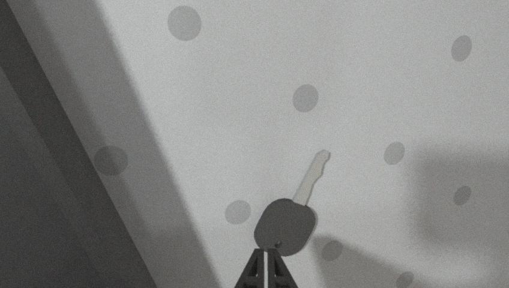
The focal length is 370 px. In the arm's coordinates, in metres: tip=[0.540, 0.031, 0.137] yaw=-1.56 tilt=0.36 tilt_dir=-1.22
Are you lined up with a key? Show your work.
Key: at (290, 216)
Where the gripper would land: (233, 199)
Gap right in the image ≈ 0.027 m
Gap up in the image ≈ -0.012 m
Image right, in the arm's axes = (cos(yaw), sin(yaw)) = (cos(-1.56), sin(-1.56)) = (0.011, -1.000)
Image up, in the arm's axes = (-sin(yaw), cos(yaw)) = (1.000, 0.011)
Move = gap right * image right + gap up * image up = 0.027 * (0.011, -1.000) + (-0.012) * (1.000, 0.011) = (-0.012, -0.027) m
Target = tip + move = (0.540, 0.031) + (-0.012, -0.027) = (0.528, 0.004) m
Length of the move = sqrt((-0.012)^2 + (-0.027)^2) = 0.030 m
Lined up (within 0.02 m)? 0.030 >= 0.02, so no
